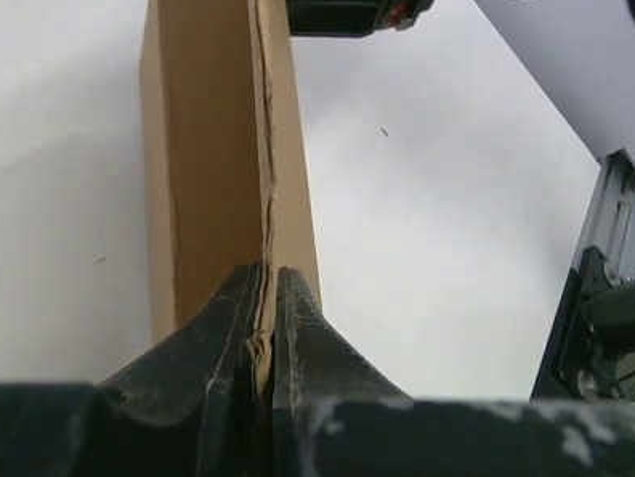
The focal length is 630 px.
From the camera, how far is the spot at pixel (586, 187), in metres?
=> 0.740
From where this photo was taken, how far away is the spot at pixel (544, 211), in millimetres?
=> 651
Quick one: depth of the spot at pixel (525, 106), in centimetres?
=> 71.9
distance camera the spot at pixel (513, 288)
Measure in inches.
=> 22.1
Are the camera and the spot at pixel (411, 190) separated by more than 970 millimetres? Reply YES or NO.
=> NO.
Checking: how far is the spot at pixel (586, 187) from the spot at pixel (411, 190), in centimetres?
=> 32.4
